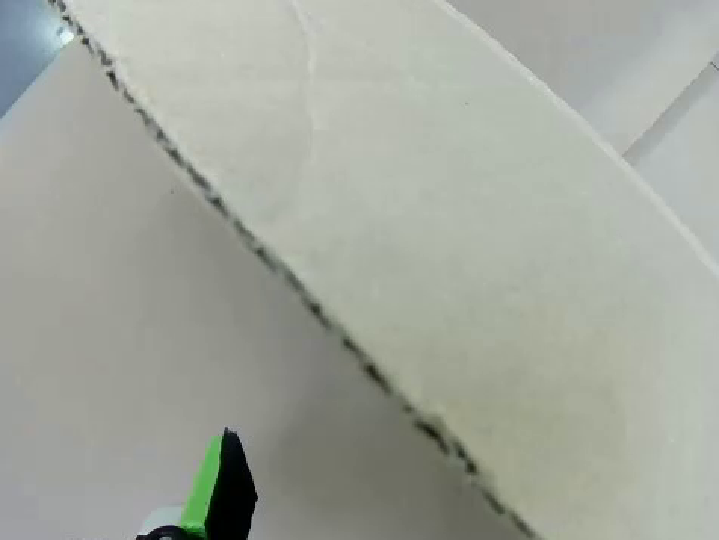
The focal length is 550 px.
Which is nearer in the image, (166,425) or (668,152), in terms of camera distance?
(668,152)

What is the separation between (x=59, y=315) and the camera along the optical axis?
0.935ft

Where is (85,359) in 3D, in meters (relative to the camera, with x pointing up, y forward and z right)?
(-0.051, 0.278, -0.154)

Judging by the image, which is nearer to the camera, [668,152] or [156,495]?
[668,152]

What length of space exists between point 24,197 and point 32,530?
0.213 m

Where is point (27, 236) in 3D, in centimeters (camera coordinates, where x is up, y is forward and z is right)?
(2.0, 29.5, -20.4)

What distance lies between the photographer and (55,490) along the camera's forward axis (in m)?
0.276

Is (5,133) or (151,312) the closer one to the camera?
(151,312)

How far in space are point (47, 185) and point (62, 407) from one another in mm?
134

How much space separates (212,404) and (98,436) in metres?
0.077

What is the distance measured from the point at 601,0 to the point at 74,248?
1.054ft

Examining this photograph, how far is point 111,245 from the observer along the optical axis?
0.924 feet

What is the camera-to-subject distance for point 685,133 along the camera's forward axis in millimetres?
228

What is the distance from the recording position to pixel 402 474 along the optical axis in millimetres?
241

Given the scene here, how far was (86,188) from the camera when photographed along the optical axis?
0.947 ft

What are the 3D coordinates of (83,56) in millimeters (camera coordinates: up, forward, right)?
(136, 301, -176)

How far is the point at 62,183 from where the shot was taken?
0.960 ft

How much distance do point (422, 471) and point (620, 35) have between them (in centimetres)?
23.5

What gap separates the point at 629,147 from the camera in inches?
9.18

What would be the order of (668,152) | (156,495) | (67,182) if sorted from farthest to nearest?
(67,182) → (156,495) → (668,152)

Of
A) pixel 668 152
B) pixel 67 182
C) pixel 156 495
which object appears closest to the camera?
pixel 668 152

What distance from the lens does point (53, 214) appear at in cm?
29.2

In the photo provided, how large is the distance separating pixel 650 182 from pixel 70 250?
0.311 metres
